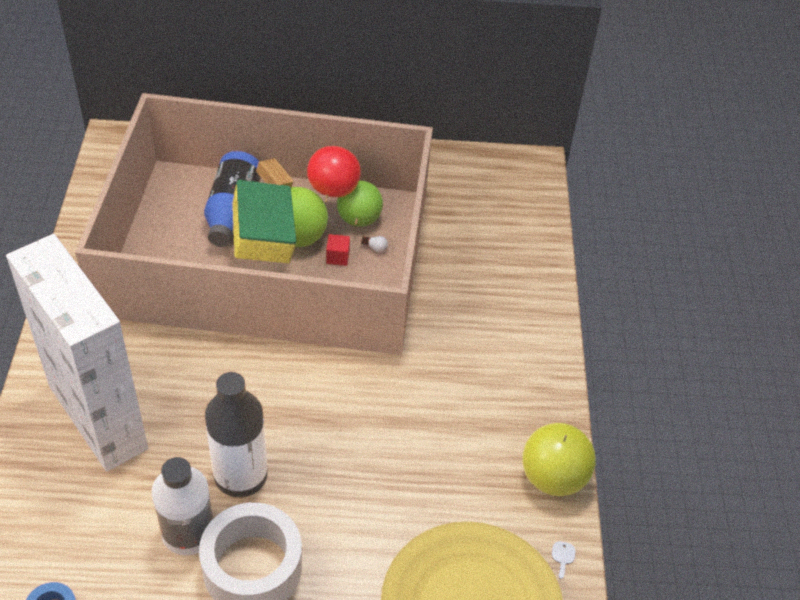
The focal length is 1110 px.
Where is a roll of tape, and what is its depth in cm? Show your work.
Location: (242, 528)
Opposite edges: (199, 551), (301, 551)
Size in the image = 301 − 199 = 102 px
Real size ≈ 10.6 cm
Depth = focal length × real size / size in the image = 1110 × 10.6 / 102 = 115.4 cm
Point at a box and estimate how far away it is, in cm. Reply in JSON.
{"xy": [80, 350], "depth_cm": 110.2}
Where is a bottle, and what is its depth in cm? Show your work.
Location: (236, 437)
Opposite edges: (208, 437), (264, 432)
Size in the image = √((264 − 208)² + (437 − 432)²) = 56 px
Real size ≈ 5.9 cm
Depth = focal length × real size / size in the image = 1110 × 5.9 / 56 = 116.9 cm
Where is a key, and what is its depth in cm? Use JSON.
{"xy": [563, 555], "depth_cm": 122.6}
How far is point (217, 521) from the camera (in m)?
1.181
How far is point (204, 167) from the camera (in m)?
1.596
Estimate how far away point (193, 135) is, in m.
1.553
